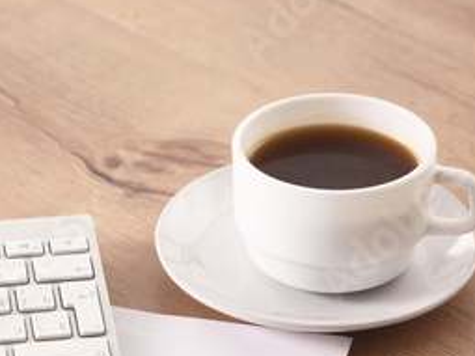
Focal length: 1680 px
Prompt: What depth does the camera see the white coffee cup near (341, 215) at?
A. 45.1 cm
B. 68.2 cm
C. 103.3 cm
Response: B.

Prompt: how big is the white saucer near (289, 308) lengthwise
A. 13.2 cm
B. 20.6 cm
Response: A.

